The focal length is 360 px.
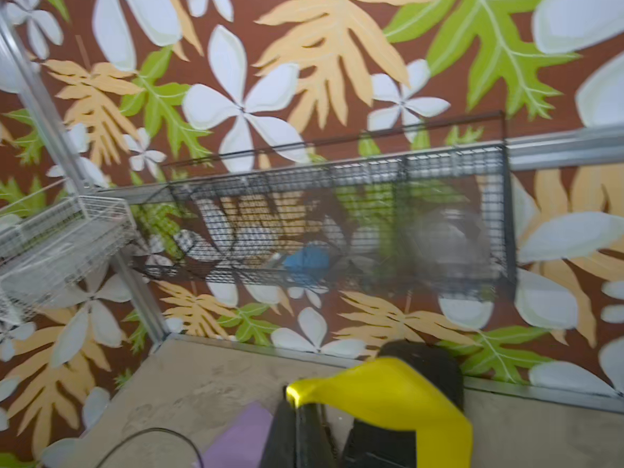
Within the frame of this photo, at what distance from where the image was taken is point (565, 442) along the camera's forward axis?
536 mm

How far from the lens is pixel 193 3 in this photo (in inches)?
19.20

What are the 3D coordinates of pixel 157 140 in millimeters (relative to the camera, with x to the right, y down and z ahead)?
(-292, -165, 649)

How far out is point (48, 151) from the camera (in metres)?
0.730

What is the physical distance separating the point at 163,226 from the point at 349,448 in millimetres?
543

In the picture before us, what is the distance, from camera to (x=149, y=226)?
2.593 feet

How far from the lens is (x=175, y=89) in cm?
57.6

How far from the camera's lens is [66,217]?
74.0 cm

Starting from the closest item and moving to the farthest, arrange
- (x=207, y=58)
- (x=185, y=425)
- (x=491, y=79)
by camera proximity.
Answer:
(x=491, y=79) → (x=207, y=58) → (x=185, y=425)

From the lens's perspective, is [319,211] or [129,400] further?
[129,400]

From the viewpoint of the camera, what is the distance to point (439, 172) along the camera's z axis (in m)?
0.470

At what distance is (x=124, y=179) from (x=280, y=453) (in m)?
0.790

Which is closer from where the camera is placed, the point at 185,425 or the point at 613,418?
the point at 613,418

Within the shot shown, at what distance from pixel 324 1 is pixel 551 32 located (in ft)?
0.823

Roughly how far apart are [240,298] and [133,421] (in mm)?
318

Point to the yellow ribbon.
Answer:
(420, 406)

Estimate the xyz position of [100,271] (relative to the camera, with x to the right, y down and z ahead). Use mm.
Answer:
(-516, 83, 844)

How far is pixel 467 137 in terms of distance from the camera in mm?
459
